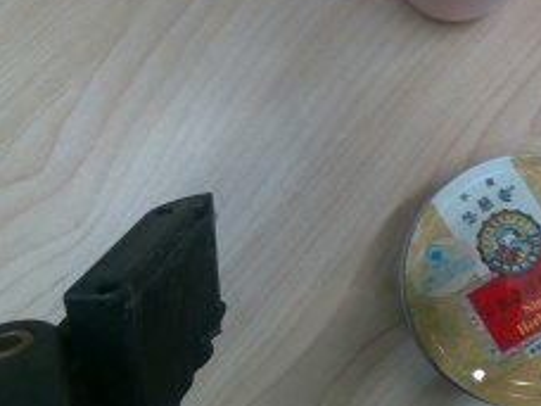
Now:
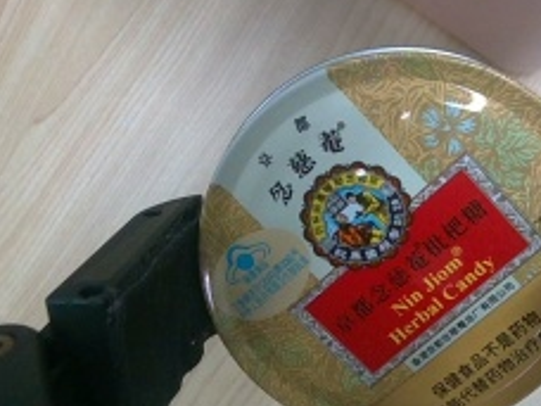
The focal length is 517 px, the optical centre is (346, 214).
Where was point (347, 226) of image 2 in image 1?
moved
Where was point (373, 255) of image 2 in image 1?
moved
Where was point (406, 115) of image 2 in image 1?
moved
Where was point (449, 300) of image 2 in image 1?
moved
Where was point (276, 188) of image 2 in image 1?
moved
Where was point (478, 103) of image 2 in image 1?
moved
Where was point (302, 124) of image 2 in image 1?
moved
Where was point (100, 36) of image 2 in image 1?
out of view
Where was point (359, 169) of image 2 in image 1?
moved
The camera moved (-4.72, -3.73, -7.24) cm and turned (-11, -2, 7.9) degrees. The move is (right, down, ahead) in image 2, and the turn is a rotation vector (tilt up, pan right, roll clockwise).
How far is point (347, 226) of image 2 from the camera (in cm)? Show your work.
Same point in image 1: it moved, so can't triangulate
Estimated depth ≈ 8.2 cm
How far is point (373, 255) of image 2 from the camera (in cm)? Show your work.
Same point in image 1: it moved, so can't triangulate
Estimated depth ≈ 8.3 cm
